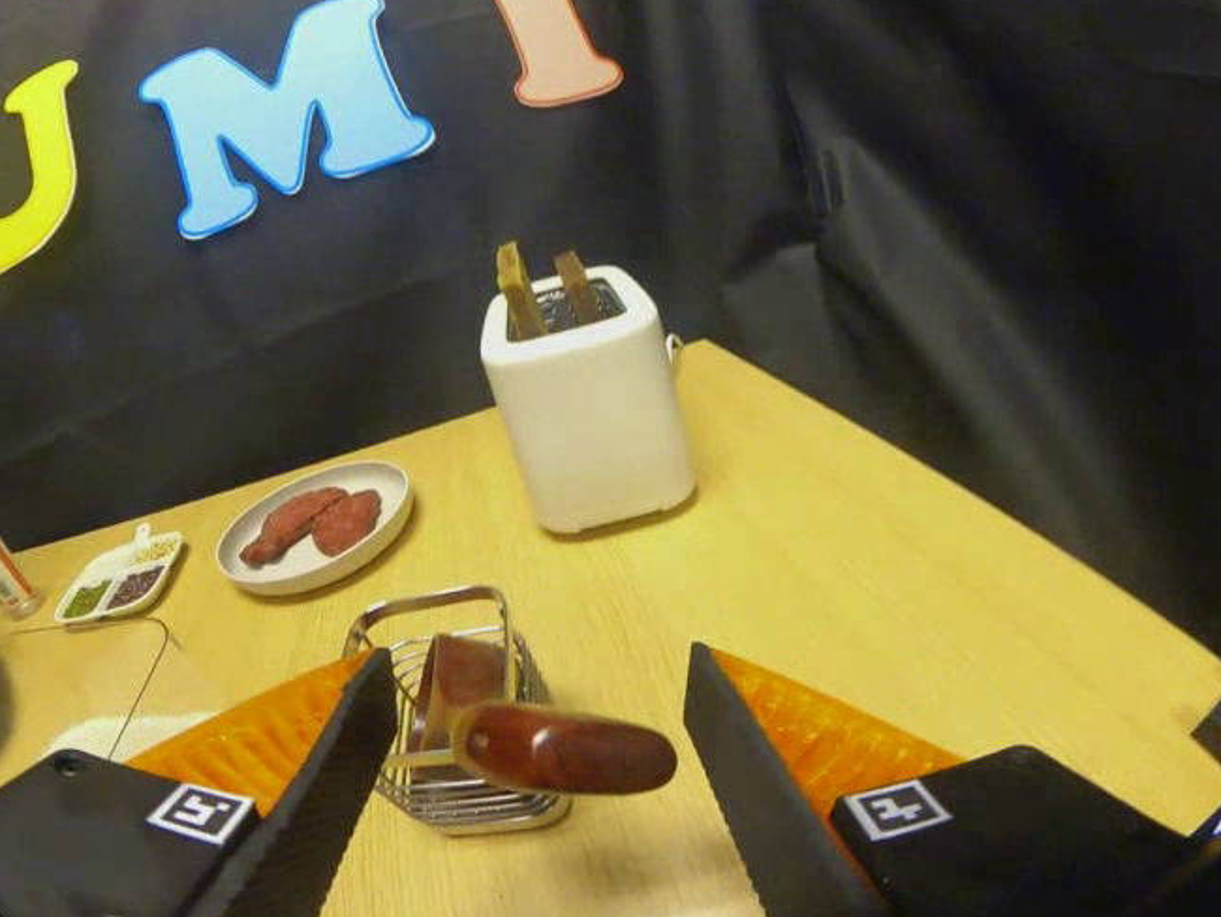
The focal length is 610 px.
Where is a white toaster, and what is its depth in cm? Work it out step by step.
Pixel: (588, 404)
Edge pixels: (496, 403), (673, 359)
Apparent span = √((673 - 496)² + (403 - 359)²) = 182 px
Real span ≈ 11.5 cm
Depth = focal length · real span / apparent span = 610 · 11.5 / 182 = 38.5 cm
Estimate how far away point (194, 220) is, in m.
0.657
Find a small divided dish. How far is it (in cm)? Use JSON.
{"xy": [123, 577], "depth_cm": 51.0}
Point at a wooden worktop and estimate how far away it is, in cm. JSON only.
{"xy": [874, 564], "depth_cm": 29.6}
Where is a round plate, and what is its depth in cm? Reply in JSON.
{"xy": [316, 527], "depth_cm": 51.8}
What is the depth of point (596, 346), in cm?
35.5
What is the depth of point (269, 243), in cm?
68.8
